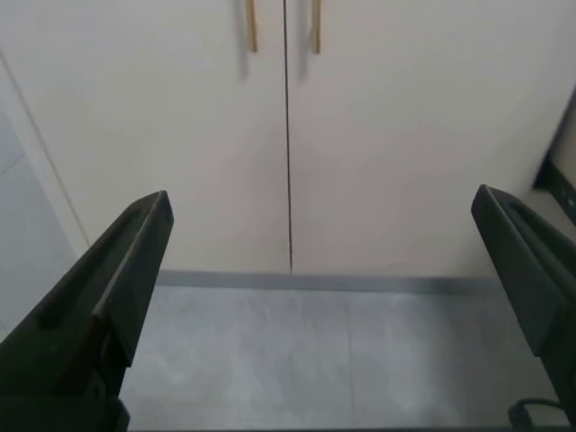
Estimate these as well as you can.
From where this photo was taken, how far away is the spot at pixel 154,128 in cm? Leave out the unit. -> 66.0
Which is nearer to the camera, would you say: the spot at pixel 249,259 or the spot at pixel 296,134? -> spot at pixel 296,134
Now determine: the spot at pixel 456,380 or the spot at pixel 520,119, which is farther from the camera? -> spot at pixel 456,380
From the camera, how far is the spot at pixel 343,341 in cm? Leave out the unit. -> 88.1
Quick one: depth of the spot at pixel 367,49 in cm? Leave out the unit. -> 55.4
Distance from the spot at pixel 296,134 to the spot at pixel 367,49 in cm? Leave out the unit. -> 16.8
